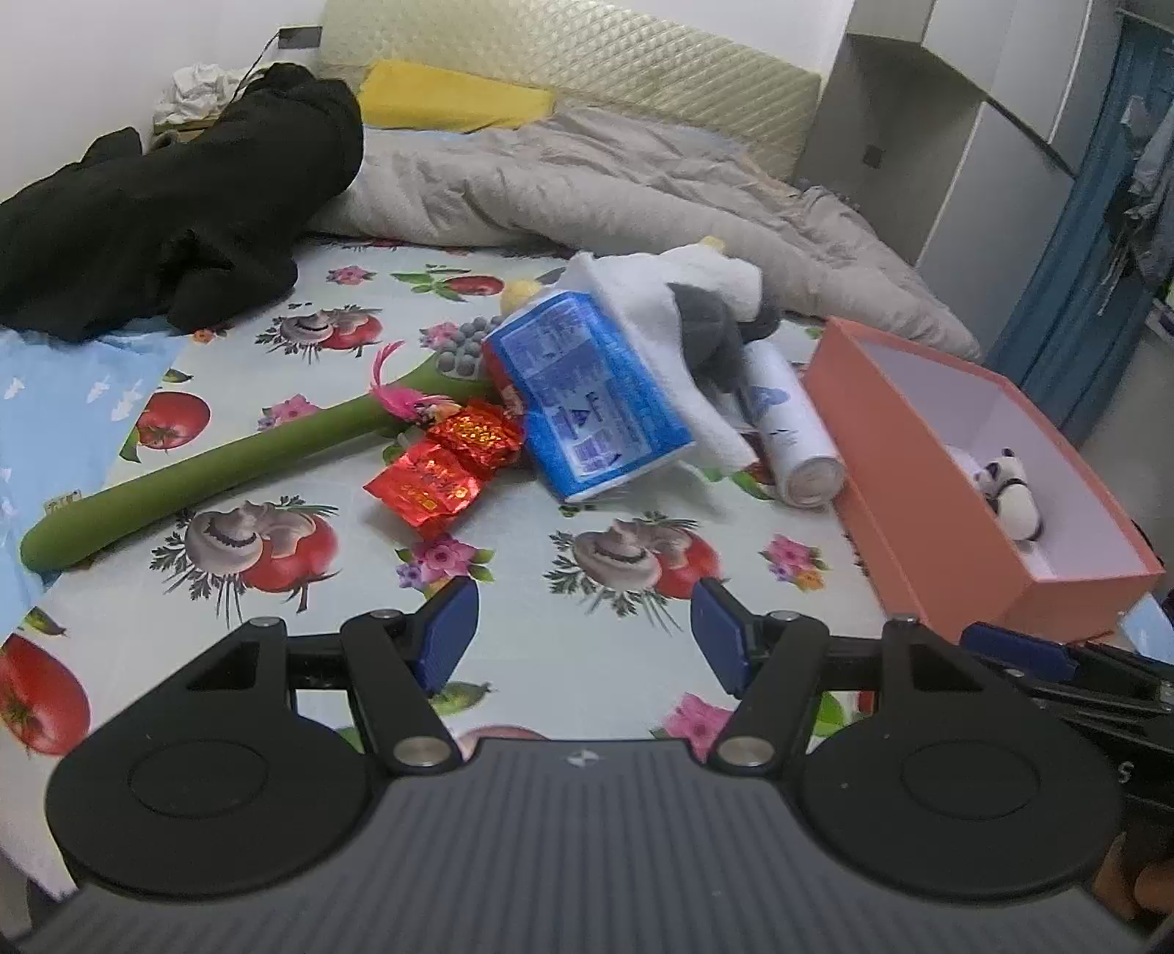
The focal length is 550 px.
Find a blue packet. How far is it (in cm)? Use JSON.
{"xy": [596, 419], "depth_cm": 39.7}
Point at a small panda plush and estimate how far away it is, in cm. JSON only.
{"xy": [1000, 481], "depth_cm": 49.5}
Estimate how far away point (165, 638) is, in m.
0.227
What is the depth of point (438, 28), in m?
1.408
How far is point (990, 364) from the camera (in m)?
2.057
